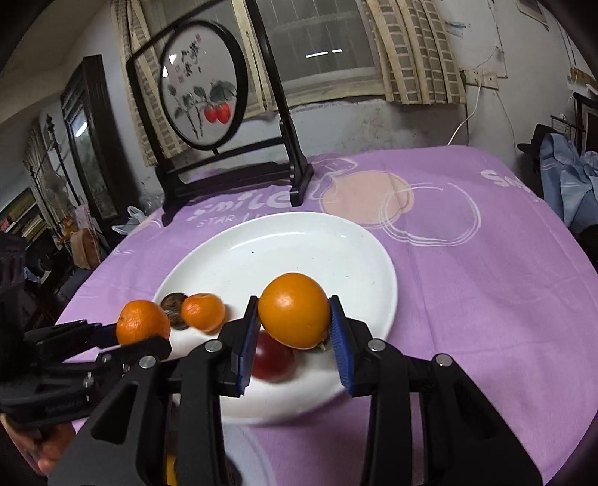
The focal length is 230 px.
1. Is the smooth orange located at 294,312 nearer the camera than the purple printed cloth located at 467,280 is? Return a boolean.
true
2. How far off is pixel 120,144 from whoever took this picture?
It's roughly 1.117 m from the lens.
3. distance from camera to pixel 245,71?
Approximately 0.281 m.
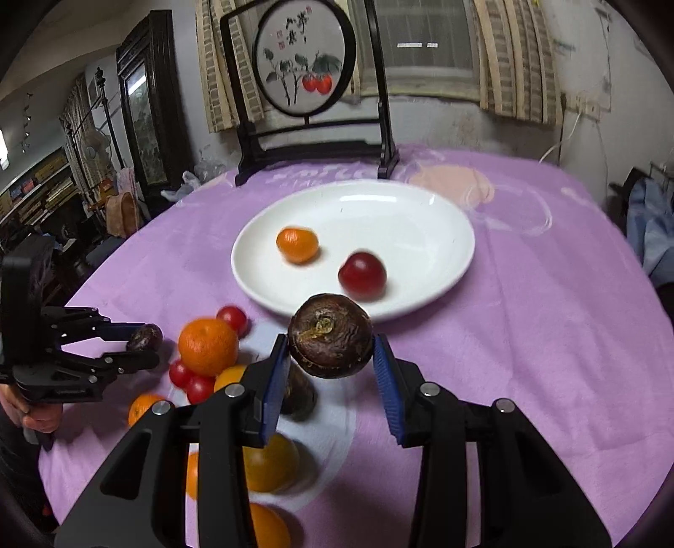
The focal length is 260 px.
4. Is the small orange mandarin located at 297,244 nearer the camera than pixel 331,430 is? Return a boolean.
false
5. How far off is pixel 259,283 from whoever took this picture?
It's roughly 0.242 m from the lens.
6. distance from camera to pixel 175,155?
Approximately 1.228 m.
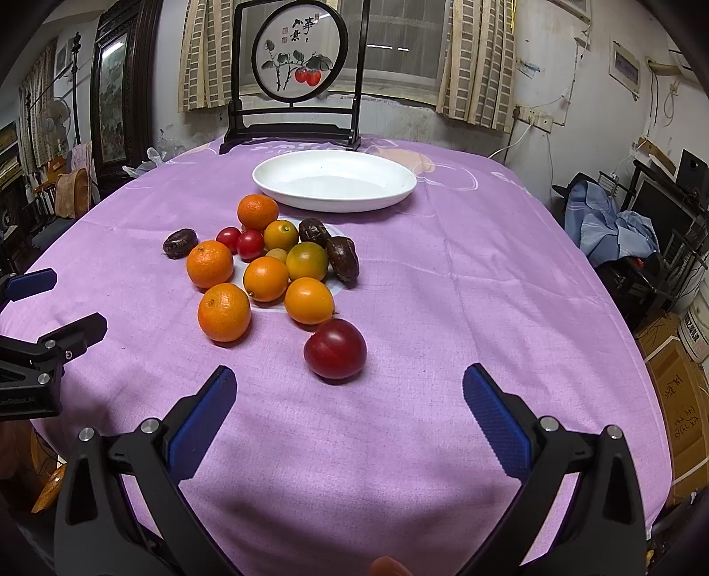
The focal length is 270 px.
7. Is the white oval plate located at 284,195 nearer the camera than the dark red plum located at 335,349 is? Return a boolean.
false
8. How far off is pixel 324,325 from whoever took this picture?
It's roughly 0.167 m from the lens.
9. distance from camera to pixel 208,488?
Approximately 0.104 m.
